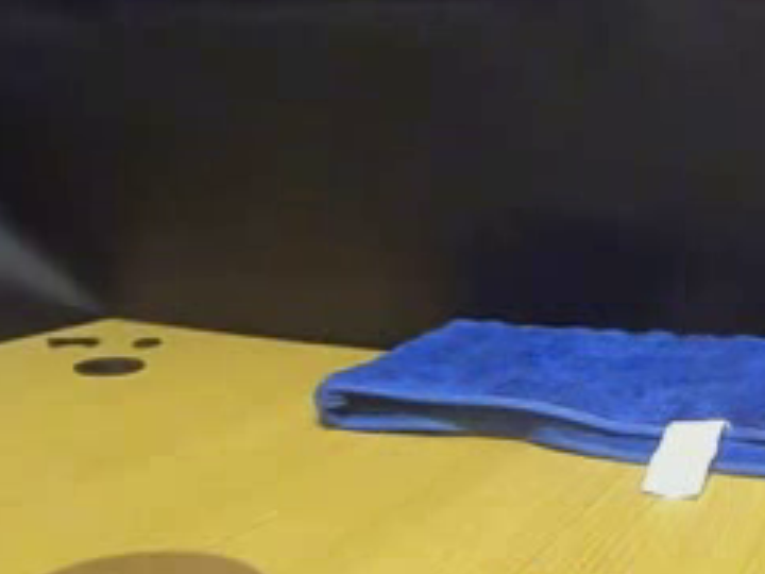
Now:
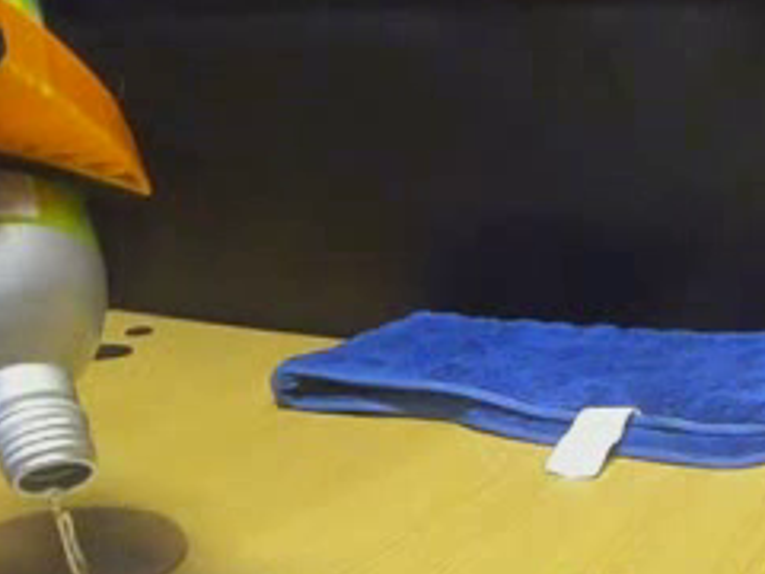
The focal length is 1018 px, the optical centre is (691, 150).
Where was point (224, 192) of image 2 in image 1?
[246, 193]
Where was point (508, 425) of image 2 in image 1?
[586, 442]
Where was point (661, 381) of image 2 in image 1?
[745, 391]
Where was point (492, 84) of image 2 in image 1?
[552, 78]
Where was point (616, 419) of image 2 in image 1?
[710, 433]
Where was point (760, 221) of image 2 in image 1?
out of view
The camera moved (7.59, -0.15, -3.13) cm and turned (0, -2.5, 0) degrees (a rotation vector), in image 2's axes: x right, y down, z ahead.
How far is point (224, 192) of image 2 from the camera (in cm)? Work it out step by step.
Match in image 1: (246, 193)
Lens distortion: too large to triangulate
Depth: about 78.1 cm
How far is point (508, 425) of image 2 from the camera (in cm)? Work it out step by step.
Match in image 1: (586, 442)
Lens distortion: too large to triangulate
Depth: about 56.6 cm
